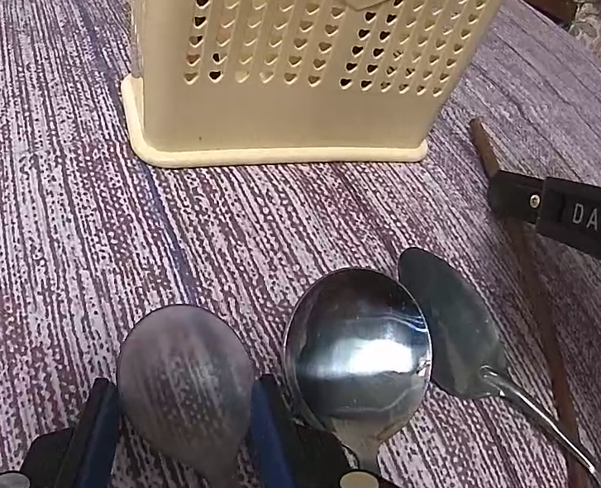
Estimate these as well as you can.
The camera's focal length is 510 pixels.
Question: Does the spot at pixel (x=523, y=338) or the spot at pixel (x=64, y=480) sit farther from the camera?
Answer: spot at pixel (x=523, y=338)

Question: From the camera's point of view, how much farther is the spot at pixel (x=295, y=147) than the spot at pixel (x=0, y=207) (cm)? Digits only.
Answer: 5.1

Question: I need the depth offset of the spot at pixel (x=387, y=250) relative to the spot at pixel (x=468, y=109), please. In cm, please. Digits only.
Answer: -9.0

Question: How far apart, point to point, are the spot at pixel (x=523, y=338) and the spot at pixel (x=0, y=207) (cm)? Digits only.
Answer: 19.4

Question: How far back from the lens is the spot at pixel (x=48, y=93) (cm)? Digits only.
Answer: 18.9

